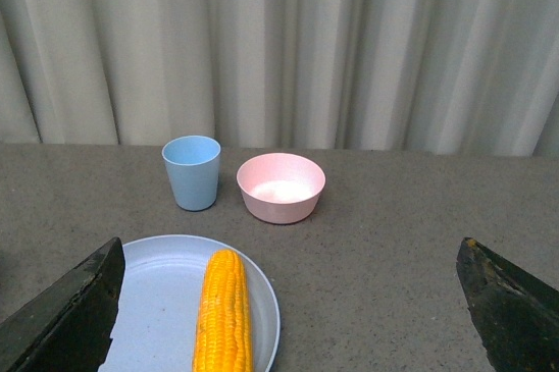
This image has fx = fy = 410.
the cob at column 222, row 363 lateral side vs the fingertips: Left
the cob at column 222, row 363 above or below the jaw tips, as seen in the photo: Below
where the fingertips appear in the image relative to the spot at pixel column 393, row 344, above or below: Above
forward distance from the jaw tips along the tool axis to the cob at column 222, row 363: 11.2 cm
